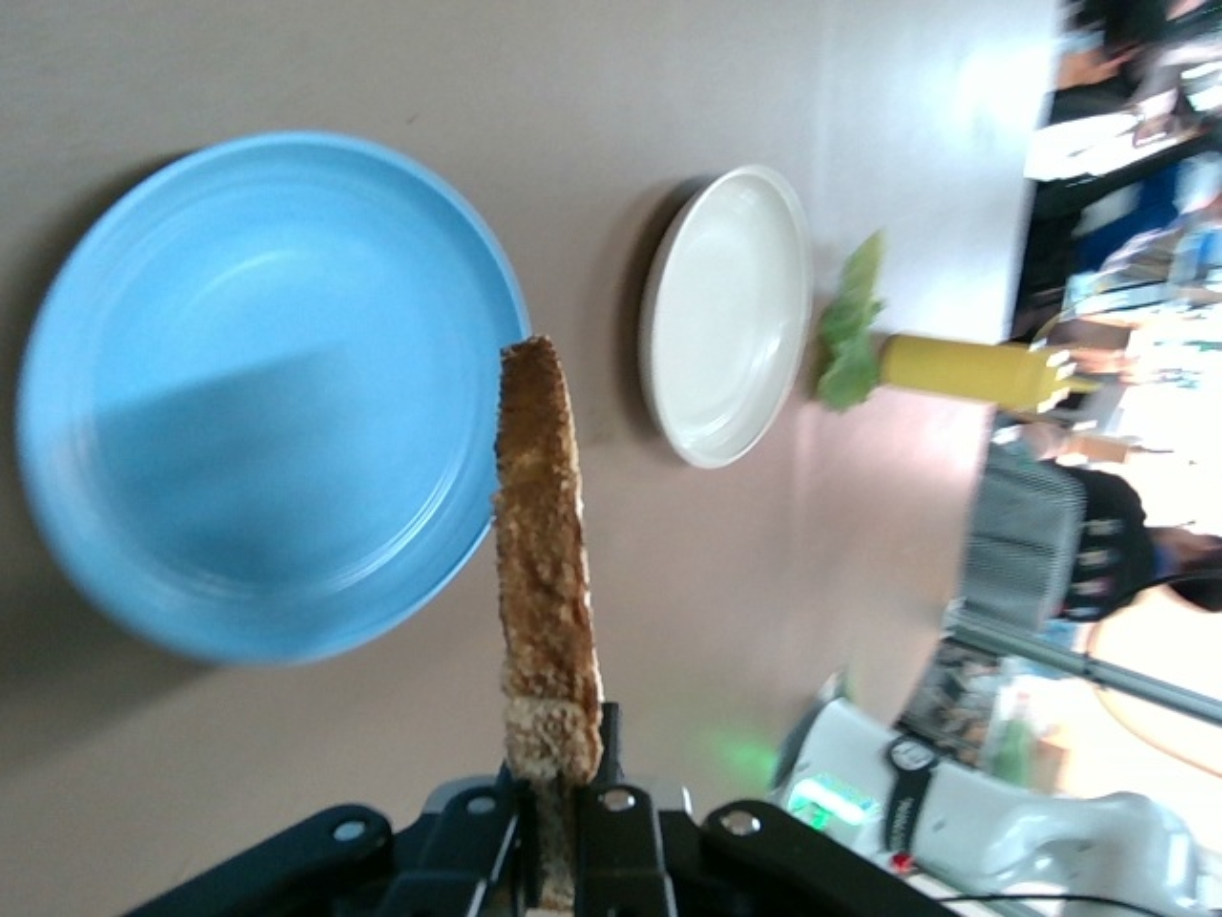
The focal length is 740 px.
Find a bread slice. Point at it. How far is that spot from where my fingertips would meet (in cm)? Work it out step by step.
Where the fingertips would meet: at (571, 746), depth ≈ 16.4 cm
Bread slice: at (548, 679), depth ≈ 11.3 cm
Forward = object depth − fingertip depth = 11.3 − 16.4 = -5.1 cm
Right of the fingertips ≈ 0.0 cm
Down from the fingertips ≈ -3.0 cm
Straight-line distance = √(forward² + right² + down²) = √((-5.1)² + 0.0² + (-3.0)²) = 5.9 cm
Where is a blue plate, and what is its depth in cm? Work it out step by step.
Location: (260, 373)
Opposite edges: (214, 660), (315, 135)
Size in the image = √((315 − 214)² + (660 − 135)²) = 535 px
Actual size ≈ 19.3 cm
Depth = focal length × actual size ÷ size in the image = 740 × 19.3 ÷ 535 = 26.7 cm
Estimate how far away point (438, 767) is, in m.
0.412
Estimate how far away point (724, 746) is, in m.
0.731
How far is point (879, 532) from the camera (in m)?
0.985
